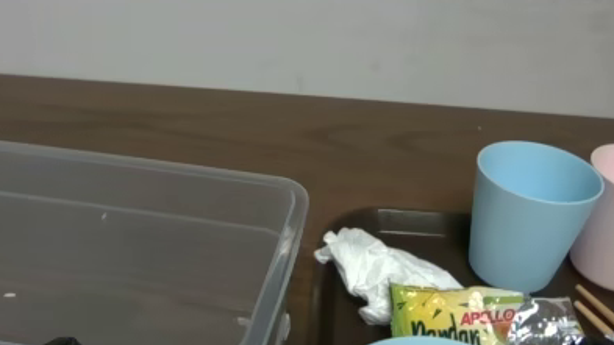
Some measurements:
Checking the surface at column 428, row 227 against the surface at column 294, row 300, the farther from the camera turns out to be the surface at column 428, row 227.
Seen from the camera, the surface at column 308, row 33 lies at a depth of 58.8 centimetres.
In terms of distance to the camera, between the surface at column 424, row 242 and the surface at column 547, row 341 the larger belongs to the surface at column 424, row 242.
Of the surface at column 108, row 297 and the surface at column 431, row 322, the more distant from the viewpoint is the surface at column 108, row 297.
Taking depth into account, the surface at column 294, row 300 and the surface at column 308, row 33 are 35.6 centimetres apart.
